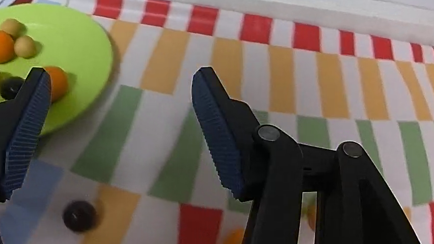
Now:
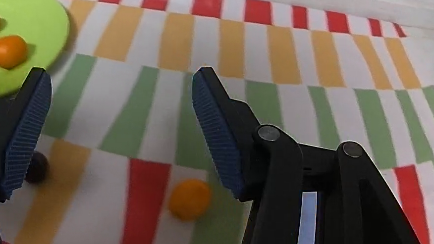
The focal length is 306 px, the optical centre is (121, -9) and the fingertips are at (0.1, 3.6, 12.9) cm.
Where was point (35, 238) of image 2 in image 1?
out of view
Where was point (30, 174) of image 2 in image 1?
[75, 222]
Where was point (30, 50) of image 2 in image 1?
[71, 81]
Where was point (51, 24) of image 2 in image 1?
[92, 51]
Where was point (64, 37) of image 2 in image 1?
[108, 67]
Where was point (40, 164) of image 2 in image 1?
[87, 213]
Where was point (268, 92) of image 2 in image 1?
[319, 128]
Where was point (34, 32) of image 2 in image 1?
[73, 59]
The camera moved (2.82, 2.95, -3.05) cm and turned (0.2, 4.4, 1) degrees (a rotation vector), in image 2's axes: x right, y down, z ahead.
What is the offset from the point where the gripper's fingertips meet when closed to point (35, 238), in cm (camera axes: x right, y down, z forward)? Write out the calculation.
Same point in image 1: out of view, so can't triangulate
Depth: about 16.8 cm
Right of the camera: about -6.5 cm
Down from the camera: about 18.7 cm
From the fingertips = (right, down, depth) - fingertips = (-6.5, 18.7, 16.8) - (0.1, 3.6, 12.9) = (-6.6, 15.1, 3.9) cm
Between the fingers? no
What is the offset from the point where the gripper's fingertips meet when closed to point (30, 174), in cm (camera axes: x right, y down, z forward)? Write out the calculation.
Same point in image 1: (75, 222)
Lens distortion: too large to triangulate
Depth: about 20.5 cm
Right of the camera: about -7.3 cm
Down from the camera: about 14.7 cm
From the fingertips = (right, down, depth) - fingertips = (-7.3, 14.7, 20.5) - (0.1, 3.6, 12.9) = (-7.4, 11.1, 7.6) cm
Between the fingers? no
